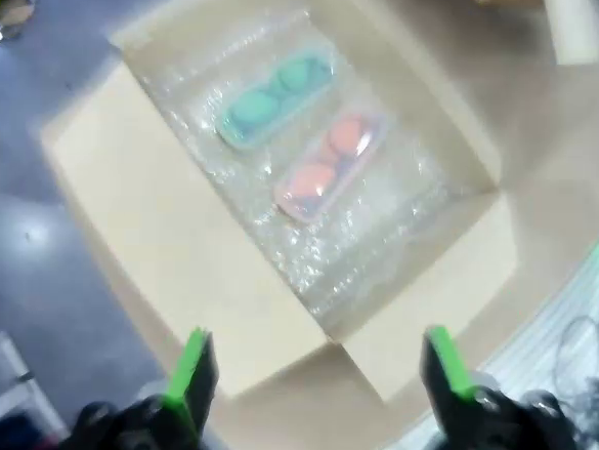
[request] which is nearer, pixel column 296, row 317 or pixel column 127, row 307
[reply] Pixel column 296, row 317
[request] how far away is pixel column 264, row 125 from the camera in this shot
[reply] 17.1 in
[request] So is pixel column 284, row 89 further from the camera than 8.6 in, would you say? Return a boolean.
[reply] True
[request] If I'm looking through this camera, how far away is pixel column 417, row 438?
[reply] 18.3 in
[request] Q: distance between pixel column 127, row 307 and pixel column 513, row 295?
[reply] 20.5 in
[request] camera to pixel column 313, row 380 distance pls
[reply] 16.8 in
